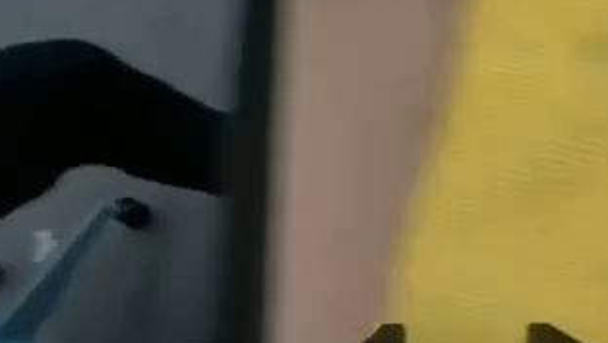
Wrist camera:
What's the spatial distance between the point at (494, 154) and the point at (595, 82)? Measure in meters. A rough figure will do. ~0.03 m
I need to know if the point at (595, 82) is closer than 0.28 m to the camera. Yes
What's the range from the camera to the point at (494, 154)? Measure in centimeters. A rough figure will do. ~17 cm
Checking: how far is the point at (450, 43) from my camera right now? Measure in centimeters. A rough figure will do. ~19 cm
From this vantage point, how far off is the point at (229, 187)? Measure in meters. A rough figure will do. ~0.21 m
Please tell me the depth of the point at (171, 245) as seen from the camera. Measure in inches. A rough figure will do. ~49 in
